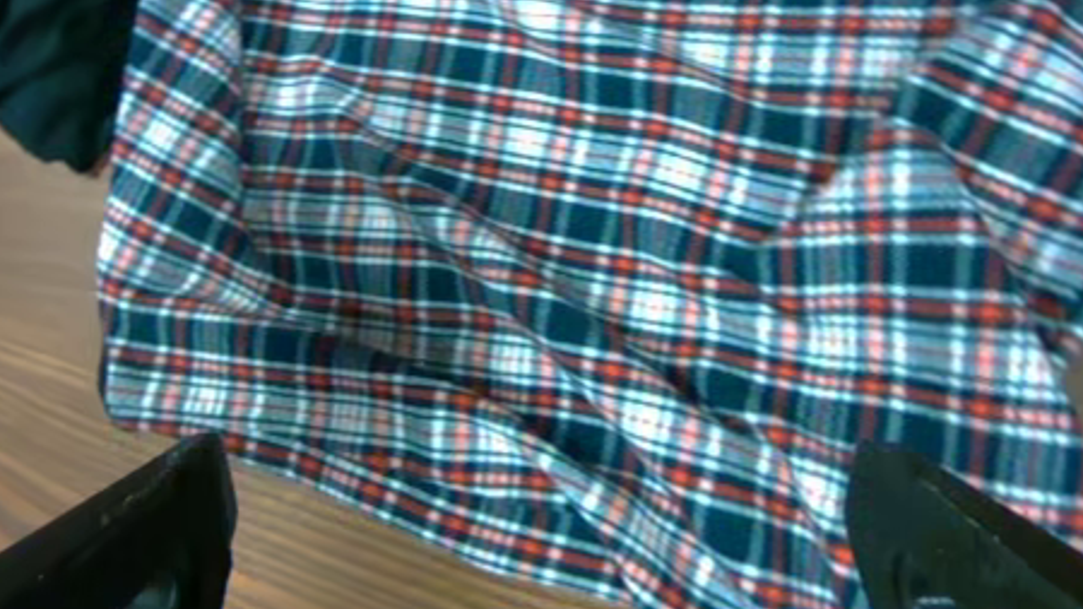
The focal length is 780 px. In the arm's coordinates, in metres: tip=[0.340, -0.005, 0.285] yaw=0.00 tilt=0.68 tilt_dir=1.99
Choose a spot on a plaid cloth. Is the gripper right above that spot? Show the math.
Plaid cloth: pixel (626, 208)
Spot straight below the gripper: (756, 374)
Offset right in the picture ≈ -0.062 m
Offset up in the picture ≈ 0.082 m
Picture right, in the arm's axes = (cos(yaw), sin(yaw)) = (cos(0.00), sin(0.00)) = (1.000, 0.000)
Picture up, in the arm's axes = (-sin(yaw), cos(yaw)) = (0.000, 1.000)
Move = offset right × picture right + offset up × picture up = -0.062 × (1.000, 0.000) + 0.082 × (0.000, 1.000) = (-0.062, 0.082) m
Goal = tip + move = (0.340, -0.005) + (-0.062, 0.082) = (0.278, 0.077) m
Length of the move = √((-0.062)² + 0.082²) = 0.103 m
Lined up (within 0.02 m)? 0.103 ≥ 0.02, so no
